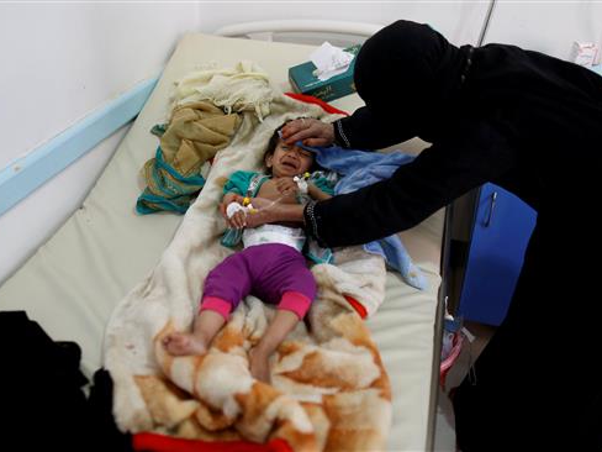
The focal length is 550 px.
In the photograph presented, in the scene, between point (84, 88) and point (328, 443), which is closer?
point (328, 443)

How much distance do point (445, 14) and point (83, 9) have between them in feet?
4.83

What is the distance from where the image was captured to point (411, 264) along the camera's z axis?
157 centimetres

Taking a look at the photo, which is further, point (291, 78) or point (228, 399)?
point (291, 78)

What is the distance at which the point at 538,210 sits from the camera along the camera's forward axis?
143 centimetres

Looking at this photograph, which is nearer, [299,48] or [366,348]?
[366,348]

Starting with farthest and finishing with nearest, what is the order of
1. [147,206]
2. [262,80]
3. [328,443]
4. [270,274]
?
[262,80] → [147,206] → [270,274] → [328,443]

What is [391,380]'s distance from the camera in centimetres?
127

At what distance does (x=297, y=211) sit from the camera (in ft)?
5.00

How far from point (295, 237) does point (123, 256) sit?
0.51 meters

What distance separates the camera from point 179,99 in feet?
6.92

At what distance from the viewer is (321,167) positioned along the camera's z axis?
1902 mm

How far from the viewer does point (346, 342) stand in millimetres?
1264

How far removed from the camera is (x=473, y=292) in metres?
2.24

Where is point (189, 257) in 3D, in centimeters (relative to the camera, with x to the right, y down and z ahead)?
(-31, 9, 154)

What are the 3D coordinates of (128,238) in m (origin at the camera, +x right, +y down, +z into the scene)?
(-0.53, 0.04, 1.69)

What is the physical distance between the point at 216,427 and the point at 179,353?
0.18 m

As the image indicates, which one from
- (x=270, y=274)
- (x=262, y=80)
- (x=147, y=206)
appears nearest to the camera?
(x=270, y=274)

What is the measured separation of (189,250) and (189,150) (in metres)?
0.46

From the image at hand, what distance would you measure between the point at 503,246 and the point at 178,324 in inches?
53.3

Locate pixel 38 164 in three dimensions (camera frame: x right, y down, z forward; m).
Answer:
(-0.78, -0.18, 1.66)

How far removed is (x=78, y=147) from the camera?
6.02 feet

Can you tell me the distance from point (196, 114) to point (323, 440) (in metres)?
1.27
